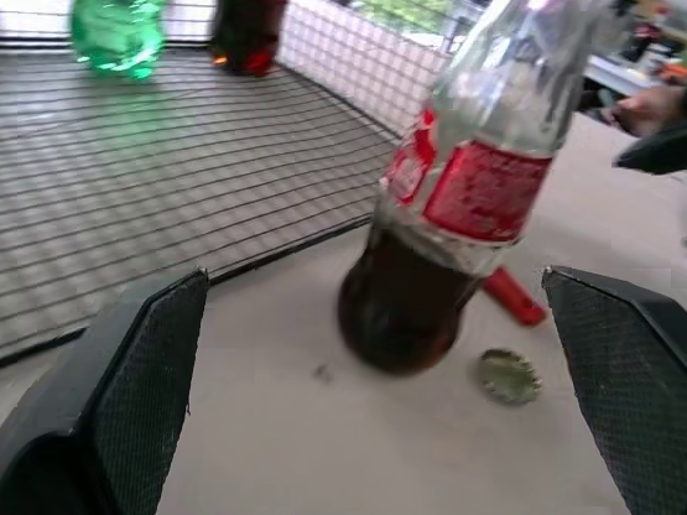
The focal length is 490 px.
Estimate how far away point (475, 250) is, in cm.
17.7
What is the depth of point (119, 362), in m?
0.064
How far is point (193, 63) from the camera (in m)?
0.383
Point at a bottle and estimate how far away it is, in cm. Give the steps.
Location: (462, 183)
Edge pixels: (420, 119), (541, 184)
Span in pixels = √((541 - 420)² + (184 - 119)²) = 137 px
True span ≈ 4.7 cm
Depth = focal length × true span / span in pixels = 490 × 4.7 / 137 = 16.8 cm
